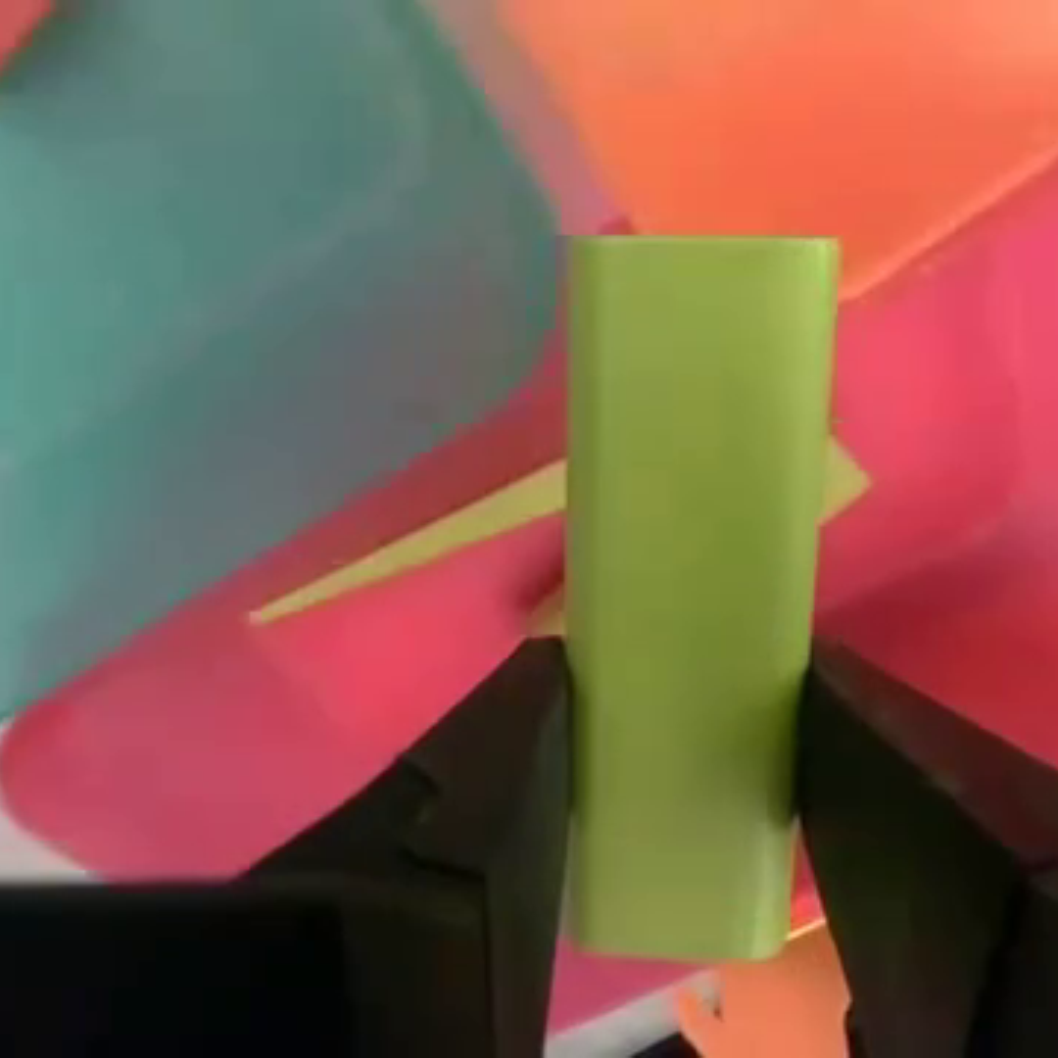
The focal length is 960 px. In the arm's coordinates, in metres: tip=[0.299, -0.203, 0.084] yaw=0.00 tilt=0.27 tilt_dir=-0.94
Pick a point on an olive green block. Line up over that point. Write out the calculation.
Olive green block: pixel (700, 601)
Going straight down, the gripper lands at: (664, 693)
Gap right in the image ≈ 0.001 m
Gap up in the image ≈ 0.019 m
Image right, in the arm's axes = (cos(yaw), sin(yaw)) = (cos(0.00), sin(0.00)) = (1.000, 0.000)
Image up, in the arm's axes = (-sin(yaw), cos(yaw)) = (0.000, 1.000)
Move = gap right * image right + gap up * image up = 0.001 * (1.000, 0.000) + 0.019 * (0.000, 1.000) = (0.001, 0.019) m
Goal = tip + move = (0.299, -0.203) + (0.001, 0.019) = (0.300, -0.184) m
Length of the move = sqrt(0.001^2 + 0.019^2) = 0.019 m
Lined up already (within 0.02 m)? 0.019 < 0.02, so yes
